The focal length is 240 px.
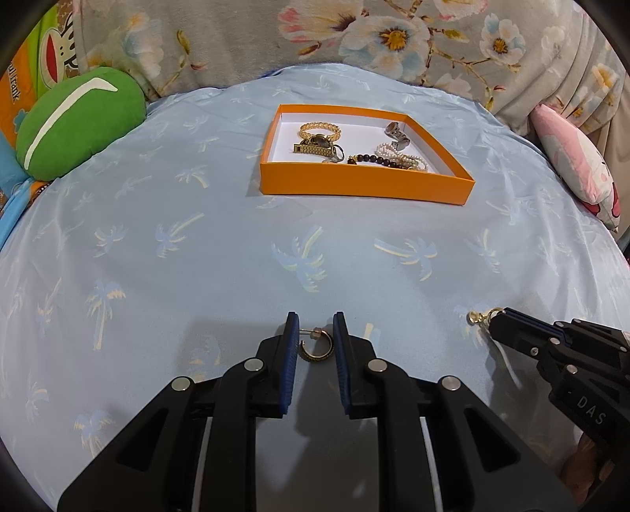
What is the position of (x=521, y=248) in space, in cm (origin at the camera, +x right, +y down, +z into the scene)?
(21.4, -0.7, 18.3)

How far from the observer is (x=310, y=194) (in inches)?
8.21

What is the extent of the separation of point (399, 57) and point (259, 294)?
1.997 feet

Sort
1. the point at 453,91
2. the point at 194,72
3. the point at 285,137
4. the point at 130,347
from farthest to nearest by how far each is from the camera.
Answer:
the point at 453,91 > the point at 194,72 > the point at 285,137 > the point at 130,347

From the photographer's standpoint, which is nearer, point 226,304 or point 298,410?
point 298,410

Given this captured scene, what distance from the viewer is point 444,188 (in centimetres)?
20.2

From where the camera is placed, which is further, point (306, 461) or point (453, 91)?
point (453, 91)

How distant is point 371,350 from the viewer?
0.090 meters

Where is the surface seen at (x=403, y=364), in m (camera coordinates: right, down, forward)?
(0.048, 0.059, 0.117)

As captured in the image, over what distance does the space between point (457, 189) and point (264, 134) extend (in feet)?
0.829

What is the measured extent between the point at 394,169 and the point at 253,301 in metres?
0.152

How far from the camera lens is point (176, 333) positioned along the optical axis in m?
0.119

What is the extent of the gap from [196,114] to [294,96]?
0.626ft

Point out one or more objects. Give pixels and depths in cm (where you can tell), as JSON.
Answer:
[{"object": "green cushion", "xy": [79, 122]}, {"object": "gold hoop earring", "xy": [317, 353]}, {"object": "pink pillow", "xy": [575, 173]}, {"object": "small gold ball earring", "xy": [475, 317], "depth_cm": 13.5}, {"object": "orange tray", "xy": [366, 185], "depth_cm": 20.1}]

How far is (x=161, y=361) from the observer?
4.19 inches

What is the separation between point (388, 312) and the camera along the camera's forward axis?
0.453 feet

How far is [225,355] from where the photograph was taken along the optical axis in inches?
4.53

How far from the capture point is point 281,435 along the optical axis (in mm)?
91
